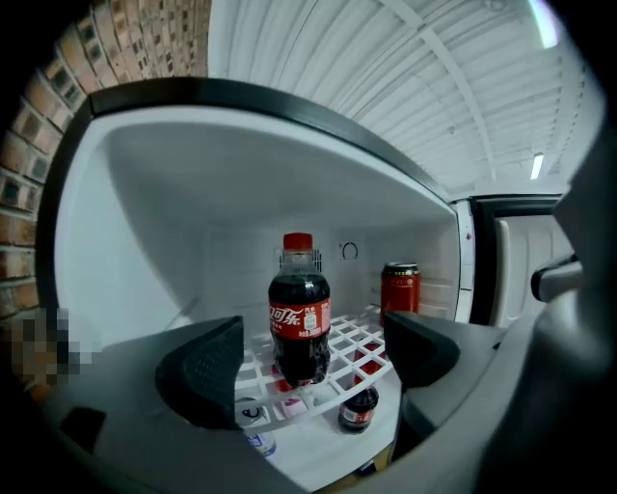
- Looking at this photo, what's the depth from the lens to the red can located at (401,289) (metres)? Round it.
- I'd say 0.19 meters.
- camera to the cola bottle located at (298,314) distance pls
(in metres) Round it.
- Around 0.11 meters.
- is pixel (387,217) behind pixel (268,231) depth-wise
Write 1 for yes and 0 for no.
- 0
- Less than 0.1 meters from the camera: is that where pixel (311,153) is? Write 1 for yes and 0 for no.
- 1
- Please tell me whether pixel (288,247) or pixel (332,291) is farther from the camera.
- That would be pixel (332,291).
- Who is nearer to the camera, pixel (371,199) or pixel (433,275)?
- It's pixel (371,199).
